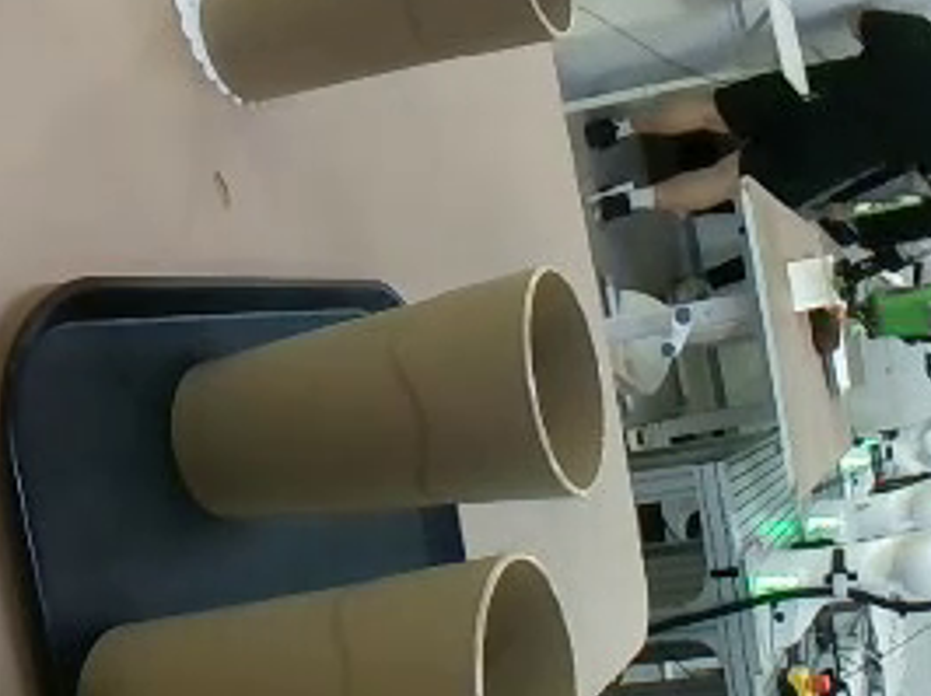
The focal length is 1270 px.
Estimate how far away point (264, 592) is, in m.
0.56
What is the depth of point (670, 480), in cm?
316.6
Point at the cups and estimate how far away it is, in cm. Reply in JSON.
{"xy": [393, 389], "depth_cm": 44.5}
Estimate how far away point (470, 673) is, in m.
0.35
